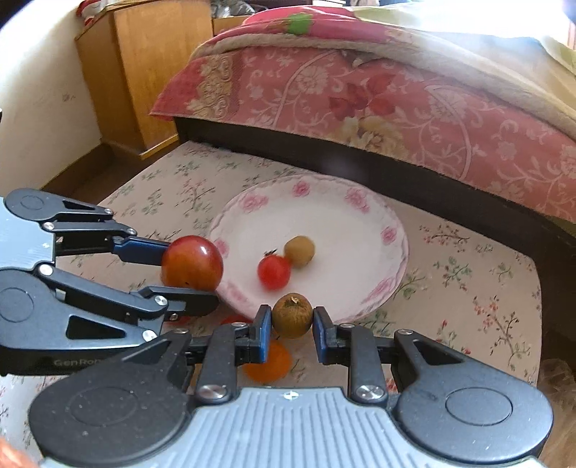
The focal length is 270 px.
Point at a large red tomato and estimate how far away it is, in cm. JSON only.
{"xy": [193, 262], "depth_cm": 16.0}
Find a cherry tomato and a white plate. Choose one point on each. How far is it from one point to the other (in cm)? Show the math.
Cherry tomato: at (274, 269), depth ≈ 21.6 cm
White plate: at (356, 267), depth ≈ 23.8 cm
Difference in the image plane ≈ 7.3 cm
Depth difference = 23.8 - 21.6 = 2.2 cm
Total distance = sqrt(difference in the image plane^2 + depth difference^2) = sqrt(7.3^2 + 2.2^2) = 7.6 cm
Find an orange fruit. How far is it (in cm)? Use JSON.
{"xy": [279, 364], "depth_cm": 17.2}
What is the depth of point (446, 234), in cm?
26.6
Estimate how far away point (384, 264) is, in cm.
22.5
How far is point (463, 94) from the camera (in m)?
0.20
